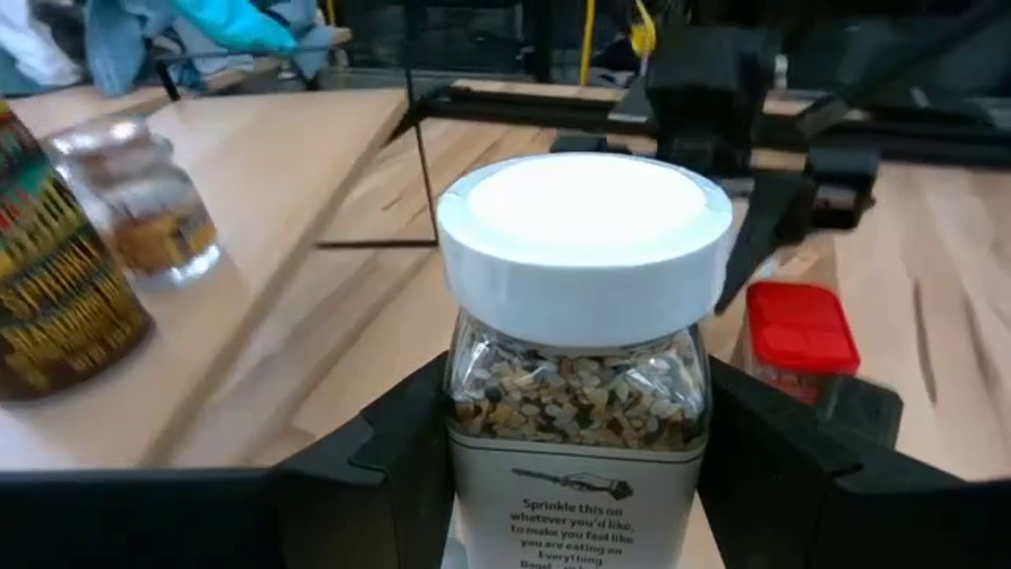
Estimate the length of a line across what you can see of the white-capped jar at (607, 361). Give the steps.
Real size ~ 4.2 cm
Opposite edges: (451, 361), (705, 361)
Size in pixels = 705 - 451 = 254 px
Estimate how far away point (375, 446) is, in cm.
6.6
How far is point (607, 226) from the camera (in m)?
0.074
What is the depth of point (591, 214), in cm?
7.7
